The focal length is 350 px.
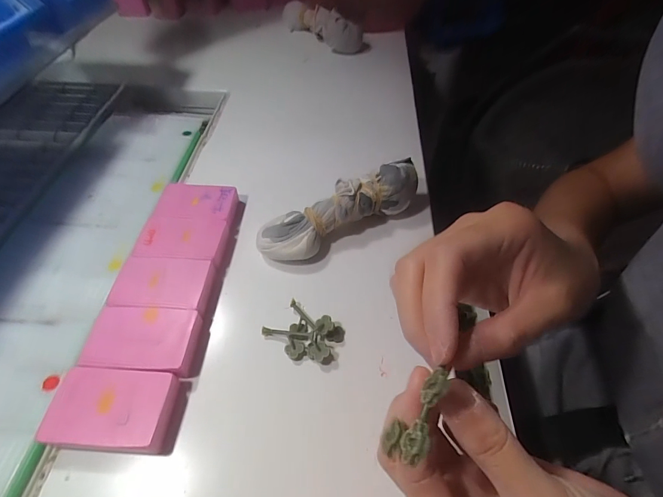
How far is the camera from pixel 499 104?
85.9 cm

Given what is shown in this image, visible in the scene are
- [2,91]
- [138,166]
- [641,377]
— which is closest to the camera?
[641,377]

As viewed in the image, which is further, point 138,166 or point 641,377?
point 138,166

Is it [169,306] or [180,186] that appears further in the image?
[180,186]

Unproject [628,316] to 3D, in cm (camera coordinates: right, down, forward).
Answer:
(20.7, 4.8, 24.6)

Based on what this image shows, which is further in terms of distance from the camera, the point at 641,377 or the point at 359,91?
the point at 359,91

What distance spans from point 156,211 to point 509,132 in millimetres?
882

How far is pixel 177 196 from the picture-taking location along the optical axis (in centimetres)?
33.6

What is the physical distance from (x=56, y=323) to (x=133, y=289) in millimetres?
59

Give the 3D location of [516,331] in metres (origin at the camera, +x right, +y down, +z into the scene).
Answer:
(0.077, 0.034, 0.147)

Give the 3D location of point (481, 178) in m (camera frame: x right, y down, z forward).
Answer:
(0.415, -0.192, 0.974)

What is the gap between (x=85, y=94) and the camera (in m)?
0.472

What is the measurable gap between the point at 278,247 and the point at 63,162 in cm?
27.7

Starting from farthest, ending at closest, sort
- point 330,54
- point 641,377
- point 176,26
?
1. point 176,26
2. point 330,54
3. point 641,377

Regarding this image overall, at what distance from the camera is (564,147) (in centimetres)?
90.2

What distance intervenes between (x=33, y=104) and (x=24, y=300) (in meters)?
0.306

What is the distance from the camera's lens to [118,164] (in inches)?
14.96

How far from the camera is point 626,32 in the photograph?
0.776 m

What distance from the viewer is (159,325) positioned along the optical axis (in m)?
0.254

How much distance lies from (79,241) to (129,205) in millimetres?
53

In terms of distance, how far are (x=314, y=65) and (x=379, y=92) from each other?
12.7 centimetres

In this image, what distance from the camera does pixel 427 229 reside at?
0.337 metres

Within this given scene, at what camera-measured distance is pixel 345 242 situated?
32.7 cm
